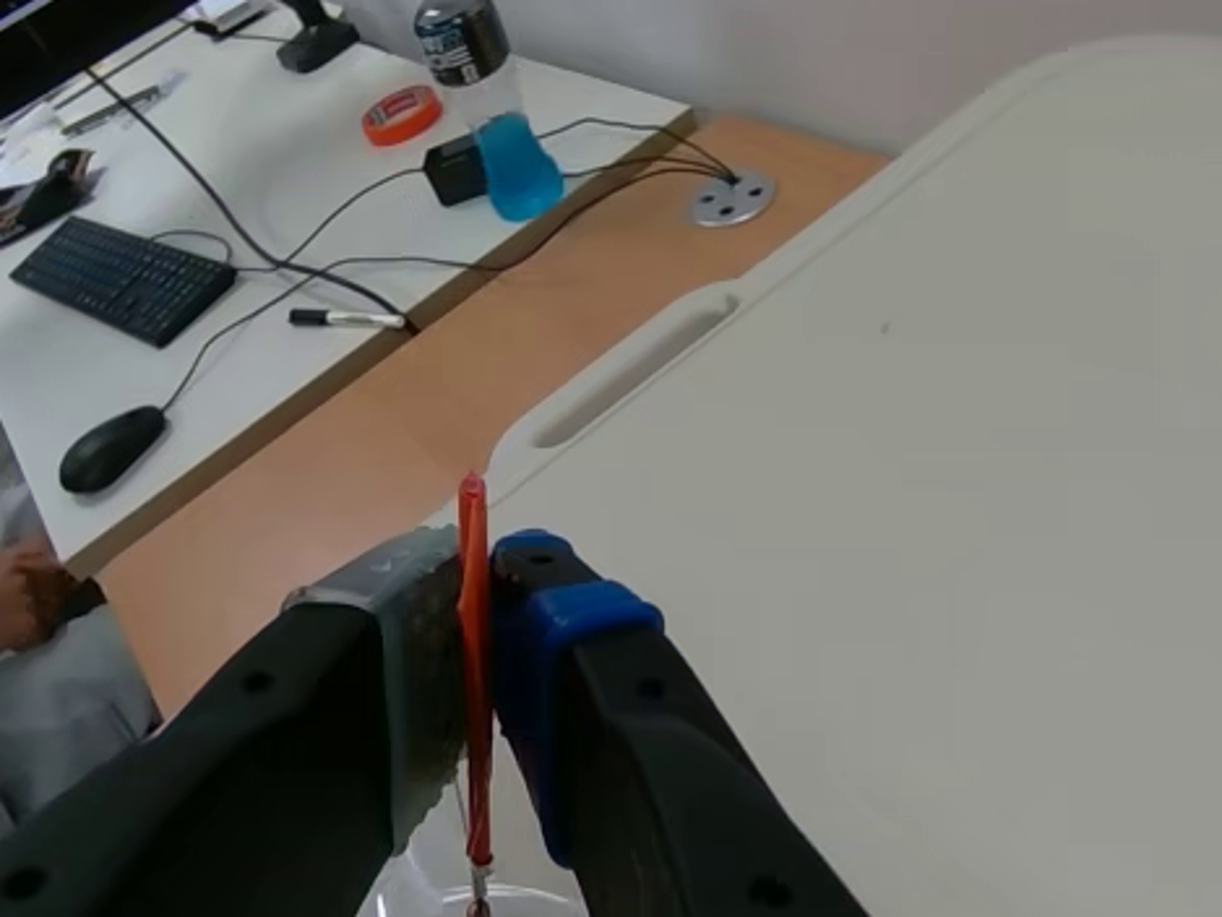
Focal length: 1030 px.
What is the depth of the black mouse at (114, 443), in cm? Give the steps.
Actual size: about 10.2 cm
Edges: (66, 488), (154, 407)
Size in the image = sqrt((154 - 66)^2 + (488 - 407)^2) = 120 px
Depth = focal length * actual size / size in the image = 1030 * 10.2 / 120 = 87.5 cm
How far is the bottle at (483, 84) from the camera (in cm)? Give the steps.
Actual size: about 5.9 cm
Edges: (450, 98), (515, 72)
Size in the image = sqrt((515 - 450)^2 + (98 - 72)^2) = 70 px
Depth = focal length * actual size / size in the image = 1030 * 5.9 / 70 = 86.8 cm
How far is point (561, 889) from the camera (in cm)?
28.0
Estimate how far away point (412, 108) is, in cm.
114.0
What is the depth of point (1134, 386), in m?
0.323
